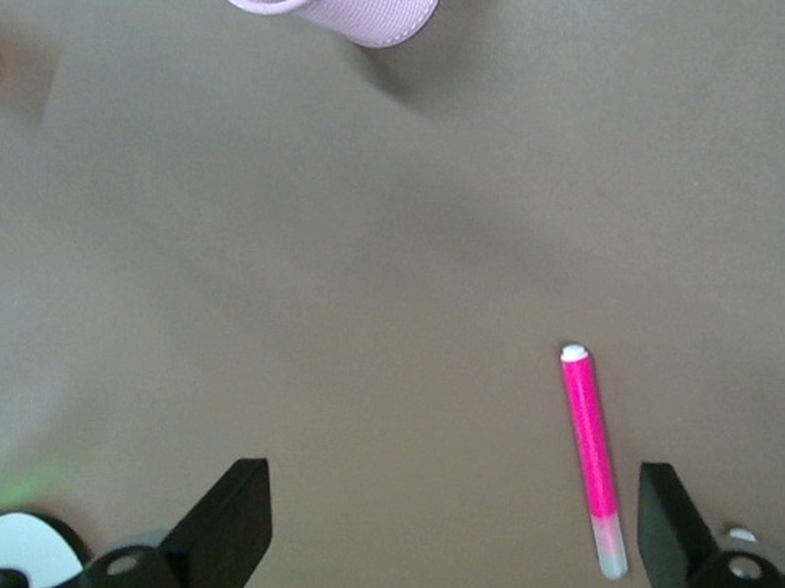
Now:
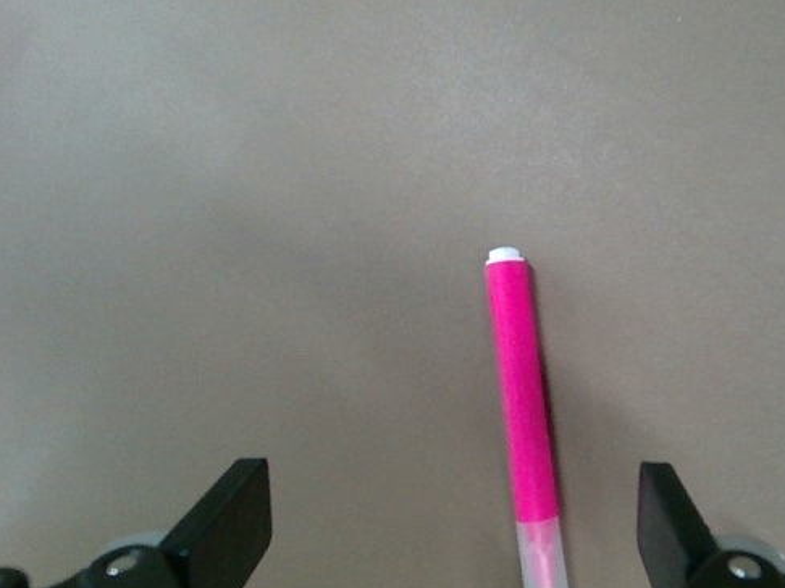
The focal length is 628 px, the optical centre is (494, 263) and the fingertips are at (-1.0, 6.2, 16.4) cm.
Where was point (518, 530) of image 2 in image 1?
[592, 519]
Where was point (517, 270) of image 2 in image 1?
[584, 363]
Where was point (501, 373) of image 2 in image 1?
[575, 429]
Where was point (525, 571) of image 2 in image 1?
[598, 542]
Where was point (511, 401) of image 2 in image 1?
[584, 448]
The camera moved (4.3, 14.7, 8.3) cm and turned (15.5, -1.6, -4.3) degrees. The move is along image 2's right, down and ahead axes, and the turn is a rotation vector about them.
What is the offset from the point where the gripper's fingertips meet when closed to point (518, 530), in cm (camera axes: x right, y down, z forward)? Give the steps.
Match in image 1: (592, 519)
Lens distortion: small
Without the rotation = (592, 519) rotated by (-15.5, 1.6, 4.3) degrees = (599, 759)
Parallax in y = 759 − 530 = 229 px
Pixels from centre = 759 − 263 = 496 px
Depth = (focal length × move down − pixels from centre × move ahead) ÷ parallax = (628 × 14.7 − 496 × 8.3) ÷ 229 = (9231.6 − 4116.8) ÷ 229 = 5114.8 ÷ 229 = 22.3 cm
Right of the camera = (x − centre x) × depth ÷ focal length = (518 − 494) × 22.3 ÷ 628 = 0.9 cm
Down from the camera = (y − centre y) × depth ÷ focal length = (530 − 263) × 22.3 ÷ 628 = 9.5 cm
From the fingertips = (right, down, depth) − fingertips = (0.9, 9.5, 22.3) − (-1.0, 6.2, 16.4) = (1.9, 3.3, 5.9) cm
Between the fingers? no
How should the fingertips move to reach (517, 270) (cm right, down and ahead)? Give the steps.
Match in image 1: (584, 363)
Lens distortion: small
Without the rotation = (584, 363) rotated by (-15.5, 1.6, 4.3) degrees = (595, 559)
Parallax in y = 559 − 270 = 289 px
Pixels from centre = 559 − 263 = 296 px
Depth = (focal length × move down − pixels from centre × move ahead) ÷ parallax = (628 × 14.7 − 296 × 8.3) ÷ 289 = (9231.6 − 2456.8) ÷ 289 = 6774.8 ÷ 289 = 23.4 cm
Right of the camera = (x − centre x) × depth ÷ focal length = (517 − 494) × 23.4 ÷ 628 = 0.9 cm
Down from the camera = (y − centre y) × depth ÷ focal length = (270 − 263) × 23.4 ÷ 628 = 0.3 cm
From the fingertips = (right, down, depth) − fingertips = (0.9, 0.3, 23.4) − (-1.0, 6.2, 16.4) = (1.9, -5.9, 7.0) cm
Between the fingers? no
